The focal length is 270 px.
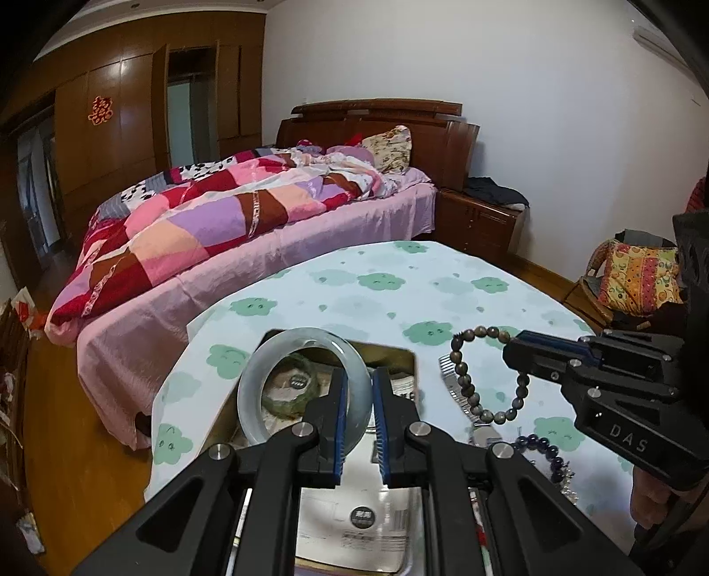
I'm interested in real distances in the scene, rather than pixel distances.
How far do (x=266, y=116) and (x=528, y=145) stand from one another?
9.939 ft

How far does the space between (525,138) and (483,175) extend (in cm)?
43.4

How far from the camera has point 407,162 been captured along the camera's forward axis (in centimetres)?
157.0

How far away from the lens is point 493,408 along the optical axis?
0.793 feet

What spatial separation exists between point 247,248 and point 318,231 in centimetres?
29.4

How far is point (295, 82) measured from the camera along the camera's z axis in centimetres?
219.3

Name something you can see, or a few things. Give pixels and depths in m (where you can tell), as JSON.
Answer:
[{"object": "pale grey jade bangle", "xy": [266, 367]}, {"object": "open metal tin", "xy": [401, 354], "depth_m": 0.254}, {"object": "green bangle", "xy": [288, 394]}]

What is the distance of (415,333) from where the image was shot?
0.331 meters

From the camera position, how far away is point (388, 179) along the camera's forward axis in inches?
54.07

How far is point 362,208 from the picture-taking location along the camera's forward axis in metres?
1.206

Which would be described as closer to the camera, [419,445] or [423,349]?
[419,445]

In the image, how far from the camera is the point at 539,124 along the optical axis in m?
1.163

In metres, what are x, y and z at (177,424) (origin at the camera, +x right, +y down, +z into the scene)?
(-0.172, 0.114, 0.200)

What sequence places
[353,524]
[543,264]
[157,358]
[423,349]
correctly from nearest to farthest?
[353,524], [423,349], [157,358], [543,264]

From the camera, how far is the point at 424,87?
59.75 inches

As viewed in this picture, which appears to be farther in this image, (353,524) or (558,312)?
(558,312)

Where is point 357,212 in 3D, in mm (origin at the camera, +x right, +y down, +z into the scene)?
(1, -418, 1172)

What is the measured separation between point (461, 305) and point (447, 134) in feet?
5.245
